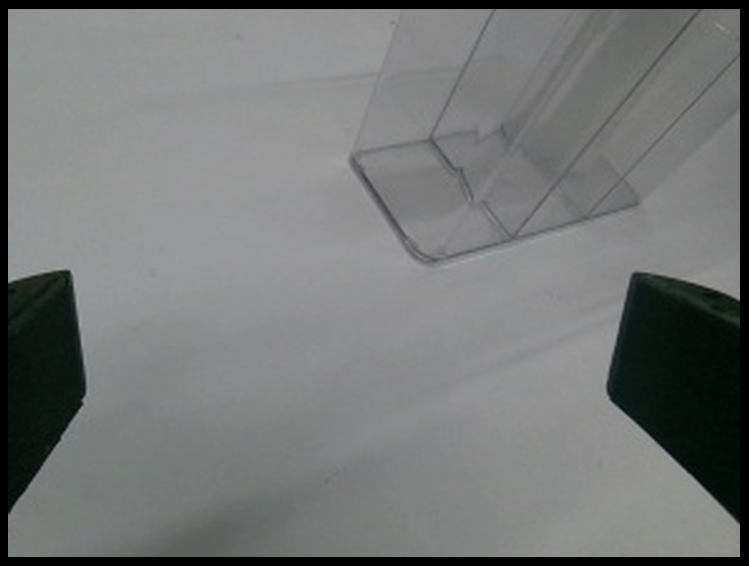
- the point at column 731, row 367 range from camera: 7.9 cm
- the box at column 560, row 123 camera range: 15.9 cm
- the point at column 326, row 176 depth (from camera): 21.0 cm
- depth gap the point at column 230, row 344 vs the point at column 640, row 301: 6.3 cm
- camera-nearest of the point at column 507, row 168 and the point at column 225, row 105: the point at column 507, row 168
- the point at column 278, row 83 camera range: 23.5 cm
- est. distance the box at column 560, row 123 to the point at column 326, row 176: 8.7 cm
